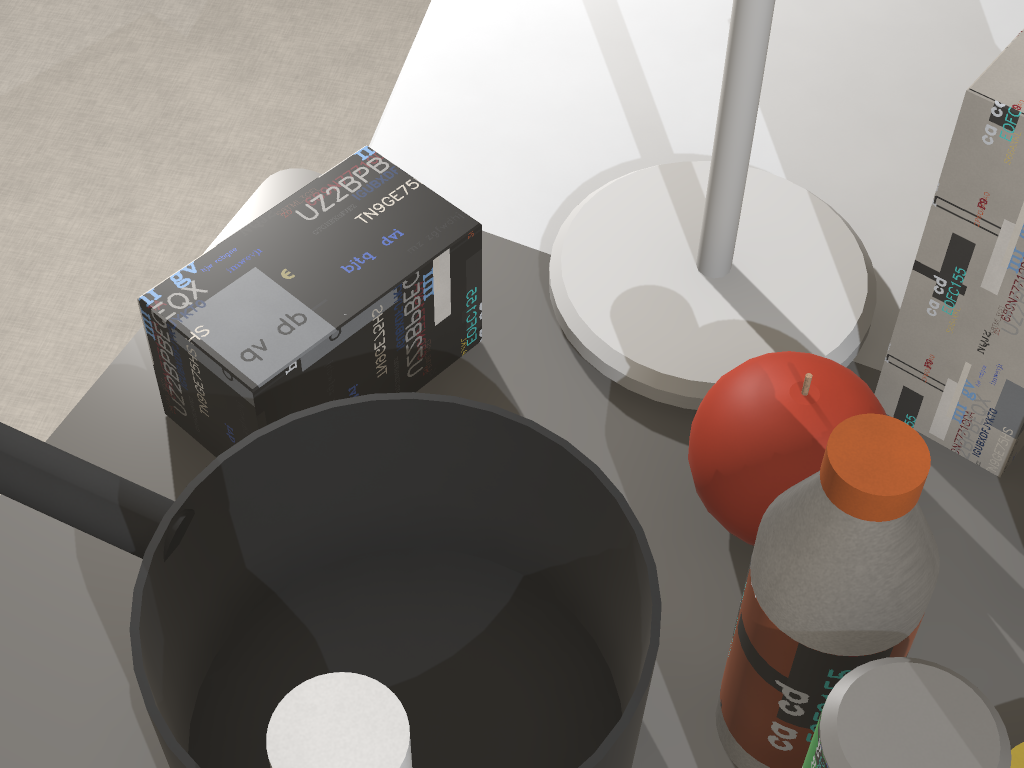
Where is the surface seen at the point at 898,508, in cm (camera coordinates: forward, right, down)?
(46.3, 11.2, 3.6)

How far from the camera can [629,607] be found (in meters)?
0.557

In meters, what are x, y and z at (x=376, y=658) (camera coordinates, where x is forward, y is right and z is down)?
(0.604, -0.051, 0.104)

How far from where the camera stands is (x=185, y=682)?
57.5 centimetres

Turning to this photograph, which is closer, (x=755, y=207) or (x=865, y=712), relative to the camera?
(x=865, y=712)

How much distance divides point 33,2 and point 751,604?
5.577 feet

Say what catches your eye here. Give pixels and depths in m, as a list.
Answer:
- box (317, 303): 0.624 m

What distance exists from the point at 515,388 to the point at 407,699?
0.158 meters

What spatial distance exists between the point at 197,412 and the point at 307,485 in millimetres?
85

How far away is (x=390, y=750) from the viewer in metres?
0.333

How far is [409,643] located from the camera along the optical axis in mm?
609

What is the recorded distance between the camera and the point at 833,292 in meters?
0.709

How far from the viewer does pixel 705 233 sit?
2.285ft

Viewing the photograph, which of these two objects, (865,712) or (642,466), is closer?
(865,712)

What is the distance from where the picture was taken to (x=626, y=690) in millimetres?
578

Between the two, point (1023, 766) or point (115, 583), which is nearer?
point (1023, 766)

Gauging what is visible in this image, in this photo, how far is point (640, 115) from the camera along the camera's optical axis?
809 mm

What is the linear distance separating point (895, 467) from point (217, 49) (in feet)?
5.245
